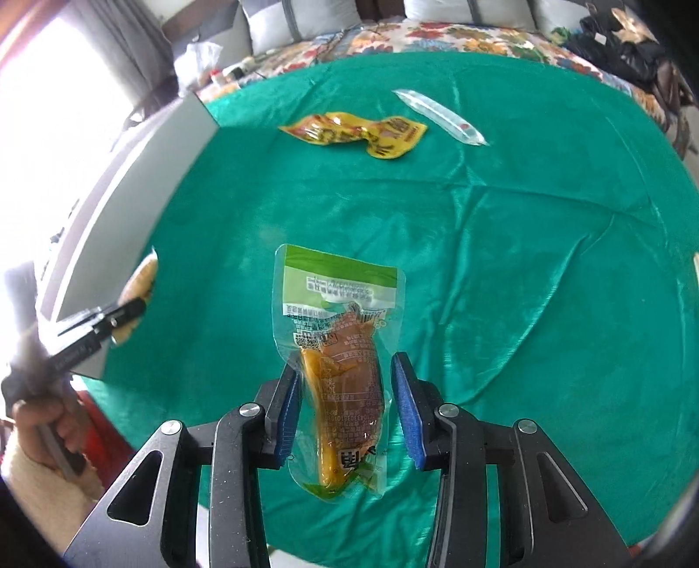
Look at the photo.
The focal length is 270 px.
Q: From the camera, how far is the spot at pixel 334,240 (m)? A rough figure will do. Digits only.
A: 0.22
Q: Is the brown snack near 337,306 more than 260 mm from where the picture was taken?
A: no
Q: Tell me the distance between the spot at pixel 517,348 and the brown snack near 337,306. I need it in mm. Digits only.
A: 121
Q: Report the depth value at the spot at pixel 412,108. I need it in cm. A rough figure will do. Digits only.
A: 26
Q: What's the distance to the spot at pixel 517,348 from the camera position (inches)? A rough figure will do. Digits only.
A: 6
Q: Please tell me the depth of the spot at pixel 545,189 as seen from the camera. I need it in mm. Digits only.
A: 178
